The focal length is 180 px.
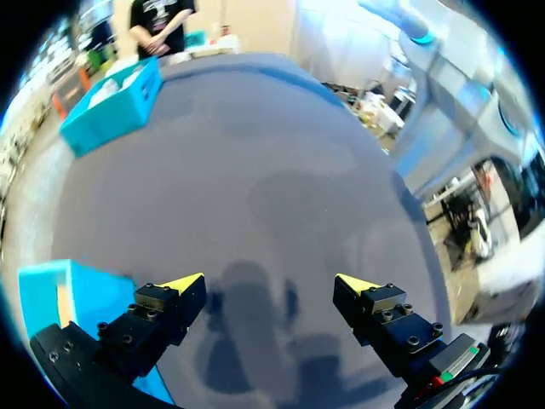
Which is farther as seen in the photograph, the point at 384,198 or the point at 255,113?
the point at 255,113

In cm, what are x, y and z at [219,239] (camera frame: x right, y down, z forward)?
(-8.0, 4.7, 26.9)

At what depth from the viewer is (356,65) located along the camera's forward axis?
68.97 inches

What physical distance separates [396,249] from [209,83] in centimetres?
74.1

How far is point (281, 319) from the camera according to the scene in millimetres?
225

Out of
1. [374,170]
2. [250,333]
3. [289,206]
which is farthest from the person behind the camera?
[374,170]

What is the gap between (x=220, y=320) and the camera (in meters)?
0.21

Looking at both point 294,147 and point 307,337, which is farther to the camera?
point 294,147

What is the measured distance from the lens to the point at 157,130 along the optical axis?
0.37 metres

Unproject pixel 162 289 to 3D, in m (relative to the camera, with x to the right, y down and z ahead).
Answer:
(-0.055, 0.041, 0.072)

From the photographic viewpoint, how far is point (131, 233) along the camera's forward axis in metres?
0.25

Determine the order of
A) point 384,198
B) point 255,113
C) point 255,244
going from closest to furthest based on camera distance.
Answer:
point 255,244 → point 384,198 → point 255,113

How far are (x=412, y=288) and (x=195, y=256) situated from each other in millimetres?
419

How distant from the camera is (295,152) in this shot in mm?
371

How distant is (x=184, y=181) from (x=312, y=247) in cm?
25.8

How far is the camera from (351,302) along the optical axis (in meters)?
0.08

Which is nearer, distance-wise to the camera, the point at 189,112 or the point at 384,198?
the point at 384,198

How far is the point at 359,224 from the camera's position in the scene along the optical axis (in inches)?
12.19

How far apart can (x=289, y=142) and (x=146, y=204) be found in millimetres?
325

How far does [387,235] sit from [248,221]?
275 mm

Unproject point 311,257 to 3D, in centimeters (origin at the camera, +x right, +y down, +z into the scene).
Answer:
(6.4, 7.8, 27.3)

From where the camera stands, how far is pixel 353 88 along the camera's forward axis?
214.0cm

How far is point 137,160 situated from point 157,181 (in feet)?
0.34
